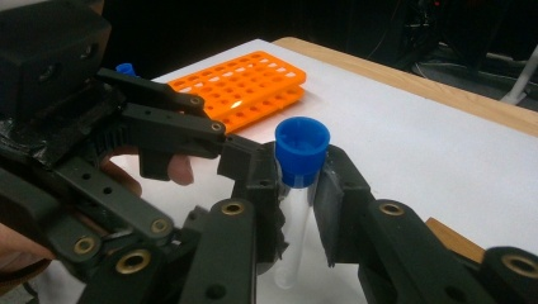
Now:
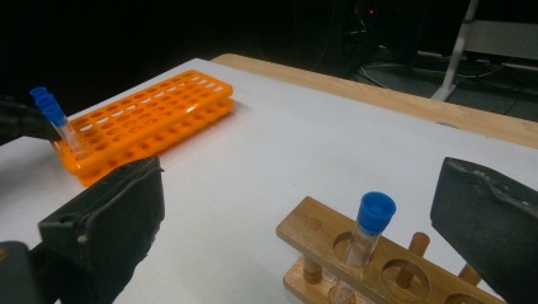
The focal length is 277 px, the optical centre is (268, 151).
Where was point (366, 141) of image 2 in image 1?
[456, 151]
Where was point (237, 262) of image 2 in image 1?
[314, 271]
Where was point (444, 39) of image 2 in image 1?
[520, 41]
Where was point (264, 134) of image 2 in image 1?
[337, 130]
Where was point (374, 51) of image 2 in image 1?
[433, 48]
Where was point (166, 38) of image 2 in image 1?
[220, 16]
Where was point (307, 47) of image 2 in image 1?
[362, 37]
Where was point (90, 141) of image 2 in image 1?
hidden
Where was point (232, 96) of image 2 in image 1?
[303, 84]
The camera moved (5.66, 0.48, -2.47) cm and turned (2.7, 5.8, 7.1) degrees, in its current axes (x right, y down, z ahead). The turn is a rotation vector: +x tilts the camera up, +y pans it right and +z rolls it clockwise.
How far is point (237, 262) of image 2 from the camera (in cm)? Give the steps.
Same point in image 1: (314, 271)
Lens distortion: small
With the camera's turn undone = (314, 271) rotated by (-2.7, -5.8, -7.1) degrees = (302, 280)
Shift in x = 302 - 237 = 65 px
Pixels from centre = 302 - 268 = 34 px
Depth = (focal length × move right - pixels from centre × move ahead) / shift = (277 × 5.66 - 34 × (-2.47)) / 65 = (1567.82 - (-83.98)) / 65 = 1651.8 / 65 = 25.4 cm
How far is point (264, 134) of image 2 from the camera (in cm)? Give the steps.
Same point in image 1: (337, 130)
Lens distortion: small
With the camera's turn undone = (337, 130) rotated by (-2.7, -5.8, -7.1) degrees = (306, 137)
Shift in x = 306 - 264 = 42 px
Pixels from centre = 306 - 268 = 38 px
Depth = (focal length × move right - pixels from centre × move ahead) / shift = (277 × 5.66 - 38 × (-2.47)) / 42 = (1567.82 - (-93.86)) / 42 = 1661.68 / 42 = 39.6 cm
